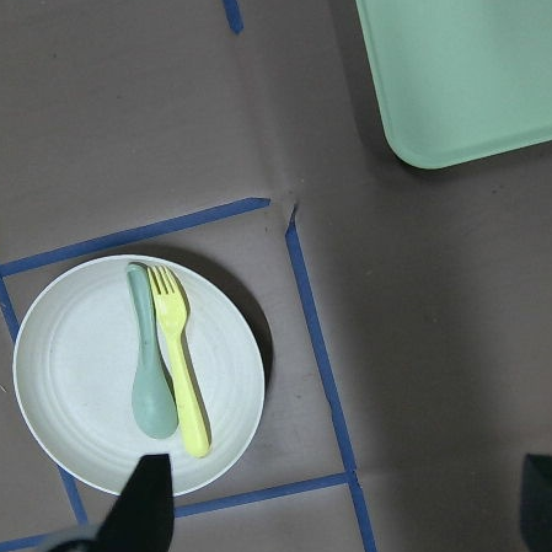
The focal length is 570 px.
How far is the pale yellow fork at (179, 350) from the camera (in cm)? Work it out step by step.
Physical size ~ 16.0 cm
Opposite edges: (164, 266), (199, 458)
Size in pixels = sqrt((199 - 164)**2 + (458 - 266)**2) = 195 px
Depth = focal length * physical size / size in pixels = 570 * 16.0 / 195 = 46.8 cm
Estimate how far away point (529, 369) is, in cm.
44.7
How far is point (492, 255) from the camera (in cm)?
43.2
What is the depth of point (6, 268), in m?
0.456
